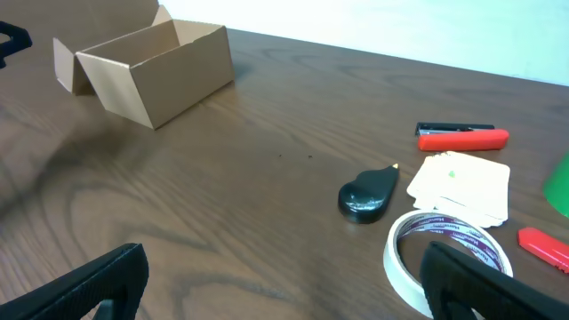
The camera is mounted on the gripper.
Splitting the image down the middle, would the right piece hold less or more of the white tape roll at 447,223 than the left piece?
more
If objects are stored in an array ordered by image column, with index 0 at the left, which gets the last index: the green roll at 556,187 or the white tape roll at 447,223?
the green roll
To set a cup down right next to the green roll at 556,187, which side of the image should it go on, left or right?
right
